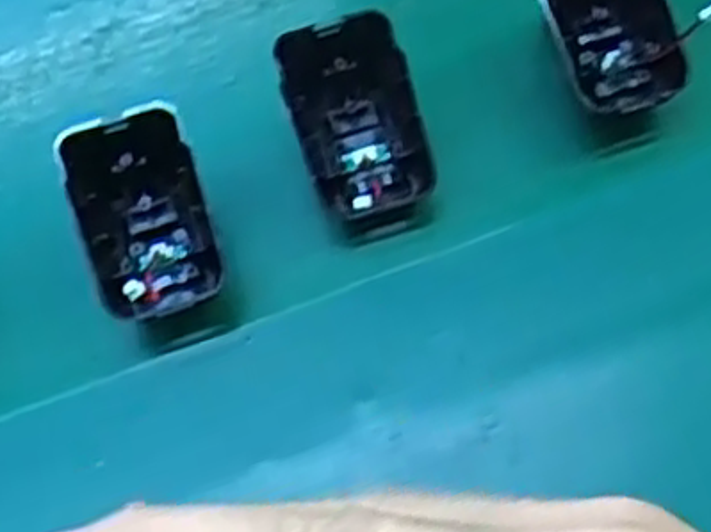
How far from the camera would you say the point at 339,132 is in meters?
0.420

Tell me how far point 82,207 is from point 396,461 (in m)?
0.138

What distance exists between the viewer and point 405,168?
0.408m

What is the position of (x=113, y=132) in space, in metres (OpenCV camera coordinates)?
(-0.083, -0.046, 0.394)

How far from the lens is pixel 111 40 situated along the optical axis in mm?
467

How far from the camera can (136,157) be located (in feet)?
1.294

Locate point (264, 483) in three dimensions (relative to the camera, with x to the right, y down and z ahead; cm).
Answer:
(-2.9, 7.0, 36.0)

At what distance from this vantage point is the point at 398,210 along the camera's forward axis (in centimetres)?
41.0

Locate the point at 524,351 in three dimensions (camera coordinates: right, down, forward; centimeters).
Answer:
(5.7, 2.9, 37.3)

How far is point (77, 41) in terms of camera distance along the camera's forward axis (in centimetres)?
46.7

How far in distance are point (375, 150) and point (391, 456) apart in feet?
0.374

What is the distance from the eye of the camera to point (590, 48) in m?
0.423

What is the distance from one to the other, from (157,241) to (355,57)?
9.6 centimetres

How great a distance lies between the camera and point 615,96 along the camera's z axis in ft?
1.341

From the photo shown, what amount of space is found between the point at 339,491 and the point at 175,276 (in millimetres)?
99

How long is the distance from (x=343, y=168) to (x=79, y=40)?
135 mm

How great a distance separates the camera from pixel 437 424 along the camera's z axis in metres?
0.362

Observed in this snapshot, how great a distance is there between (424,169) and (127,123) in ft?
0.342
